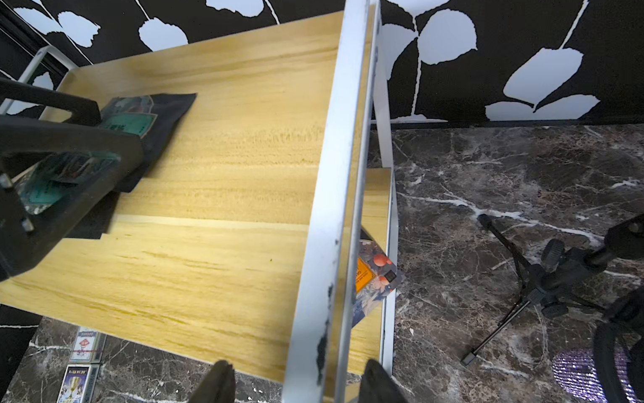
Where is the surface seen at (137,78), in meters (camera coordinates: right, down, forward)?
(-0.150, -0.092, 0.215)

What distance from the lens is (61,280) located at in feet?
0.485

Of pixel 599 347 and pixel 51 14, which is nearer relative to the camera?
pixel 599 347

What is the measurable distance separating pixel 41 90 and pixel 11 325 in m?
0.675

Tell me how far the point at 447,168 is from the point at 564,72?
18.5 cm

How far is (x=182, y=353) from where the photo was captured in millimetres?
116

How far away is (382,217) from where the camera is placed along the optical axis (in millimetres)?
306

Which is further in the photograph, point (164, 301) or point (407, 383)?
point (407, 383)

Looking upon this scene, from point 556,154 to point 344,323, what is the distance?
0.499 meters

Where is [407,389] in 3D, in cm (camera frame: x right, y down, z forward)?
(10.8, 22.7, 37.4)

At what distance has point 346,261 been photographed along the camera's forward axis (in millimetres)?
119

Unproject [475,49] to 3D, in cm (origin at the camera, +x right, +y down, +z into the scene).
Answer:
(21.3, -19.9, 43.0)

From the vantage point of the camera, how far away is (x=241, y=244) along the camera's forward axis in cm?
13.0

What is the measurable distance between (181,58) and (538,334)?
47.8cm

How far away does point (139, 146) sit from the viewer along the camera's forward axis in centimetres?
15.5

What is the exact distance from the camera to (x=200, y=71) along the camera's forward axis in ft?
0.643

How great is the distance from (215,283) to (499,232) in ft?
1.308

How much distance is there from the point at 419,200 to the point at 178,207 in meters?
0.404

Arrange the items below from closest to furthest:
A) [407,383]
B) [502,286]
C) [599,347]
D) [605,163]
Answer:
[599,347], [407,383], [502,286], [605,163]

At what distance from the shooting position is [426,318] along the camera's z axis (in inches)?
15.93

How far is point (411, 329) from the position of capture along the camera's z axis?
0.402 meters

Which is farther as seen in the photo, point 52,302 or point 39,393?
point 39,393

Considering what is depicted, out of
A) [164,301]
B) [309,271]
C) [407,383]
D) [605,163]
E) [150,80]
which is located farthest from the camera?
[605,163]
